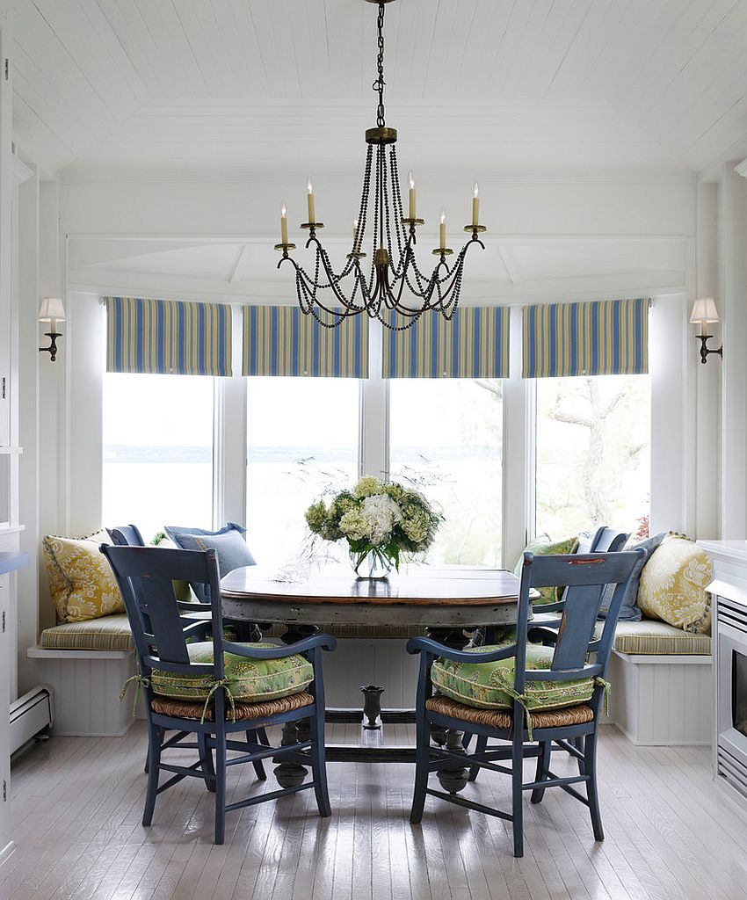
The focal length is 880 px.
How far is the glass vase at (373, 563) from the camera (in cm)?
388.3
